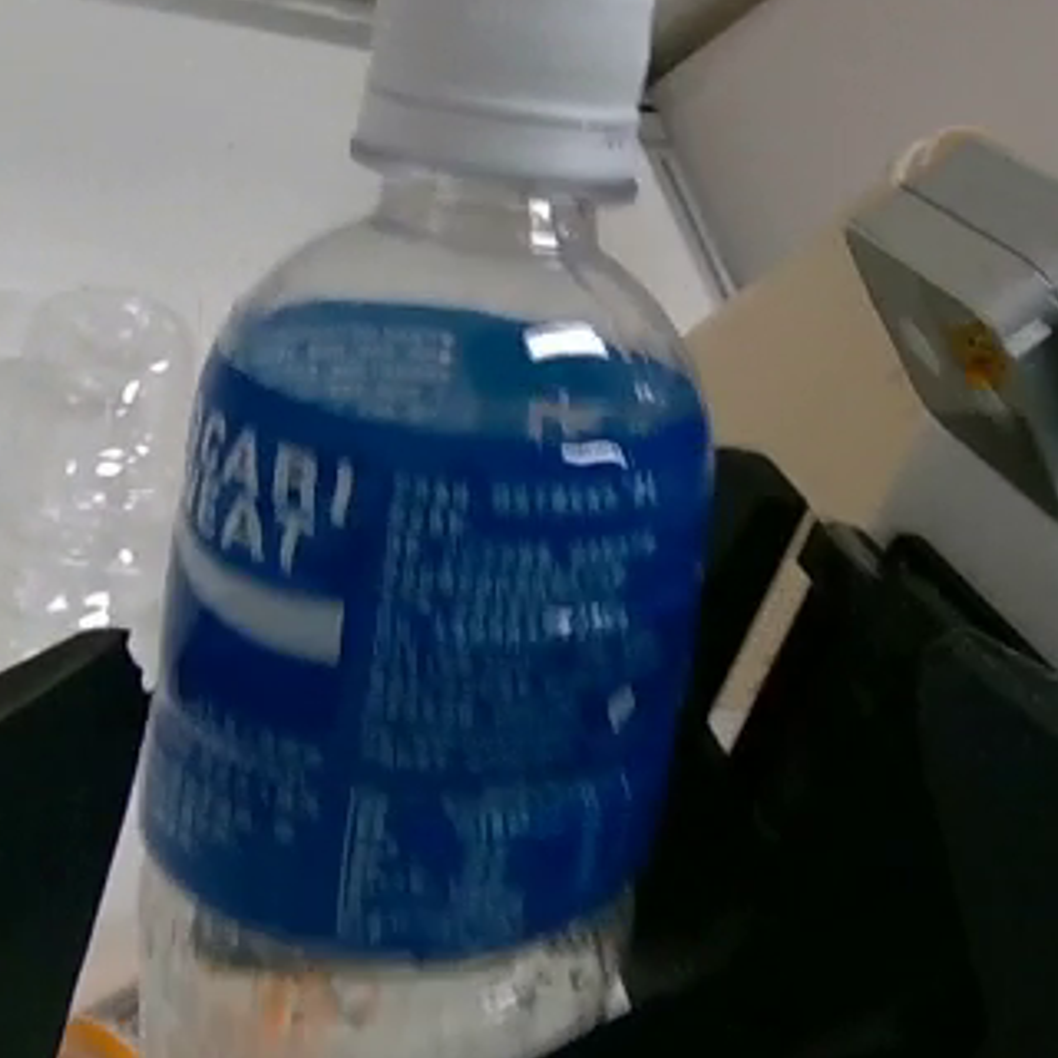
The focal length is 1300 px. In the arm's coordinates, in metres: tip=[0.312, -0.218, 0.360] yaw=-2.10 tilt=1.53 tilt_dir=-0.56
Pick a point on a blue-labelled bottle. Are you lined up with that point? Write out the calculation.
Blue-labelled bottle: at (431, 593)
Going straight down, the gripper lands at: (527, 655)
Offset right in the image ~ -0.016 m
Offset up in the image ~ 0.000 m
Image right, in the arm's axes = (cos(yaw), sin(yaw)) = (cos(-2.10), sin(-2.10)) = (-0.505, -0.863)
Image up, in the arm's axes = (-sin(yaw), cos(yaw)) = (0.863, -0.505)
Move = offset right * image right + offset up * image up = -0.016 * (-0.505, -0.863) + 0.000 * (0.863, -0.505) = (0.008, 0.014) m
Goal = tip + move = (0.312, -0.218) + (0.008, 0.014) = (0.320, -0.204) m
Length of the move = sqrt(0.008**2 + 0.014**2) = 0.016 m
Lined up (within 0.02 m)? 0.016 < 0.02, so yes
